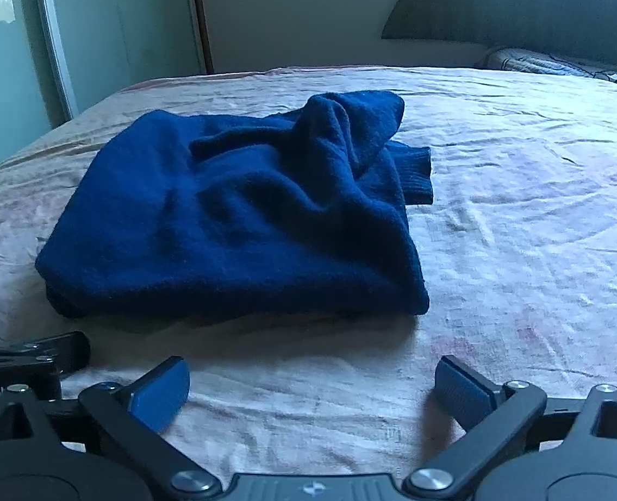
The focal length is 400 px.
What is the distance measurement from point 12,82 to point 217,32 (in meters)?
0.976

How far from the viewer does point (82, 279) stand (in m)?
0.182

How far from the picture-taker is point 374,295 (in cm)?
16.9

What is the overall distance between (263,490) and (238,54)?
1.757m

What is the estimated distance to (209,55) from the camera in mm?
1571

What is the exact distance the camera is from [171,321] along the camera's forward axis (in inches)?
7.35

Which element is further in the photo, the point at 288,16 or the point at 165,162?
the point at 288,16

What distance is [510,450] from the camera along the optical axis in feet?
0.221

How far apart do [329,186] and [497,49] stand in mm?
1354

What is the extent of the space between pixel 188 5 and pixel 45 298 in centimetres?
161.2

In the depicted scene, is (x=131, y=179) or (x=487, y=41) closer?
(x=131, y=179)

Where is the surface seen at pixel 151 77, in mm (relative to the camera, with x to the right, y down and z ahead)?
(-553, -615, 1269)

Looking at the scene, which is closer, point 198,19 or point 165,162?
point 165,162

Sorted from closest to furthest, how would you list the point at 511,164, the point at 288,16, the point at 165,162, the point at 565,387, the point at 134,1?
1. the point at 565,387
2. the point at 165,162
3. the point at 511,164
4. the point at 134,1
5. the point at 288,16

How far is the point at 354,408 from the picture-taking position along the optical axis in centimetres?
14.2

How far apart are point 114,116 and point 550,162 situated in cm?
62.8

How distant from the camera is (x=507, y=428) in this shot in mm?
69

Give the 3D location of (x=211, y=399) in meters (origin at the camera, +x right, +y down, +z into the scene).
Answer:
(-0.038, 0.059, 0.149)

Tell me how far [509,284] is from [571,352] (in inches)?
2.02

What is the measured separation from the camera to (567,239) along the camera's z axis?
0.210m

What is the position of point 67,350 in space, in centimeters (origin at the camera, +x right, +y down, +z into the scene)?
(-11.1, 4.5, 15.9)

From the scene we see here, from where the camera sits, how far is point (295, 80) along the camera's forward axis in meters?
0.641

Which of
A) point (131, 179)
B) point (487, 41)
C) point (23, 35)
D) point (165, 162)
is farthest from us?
point (487, 41)
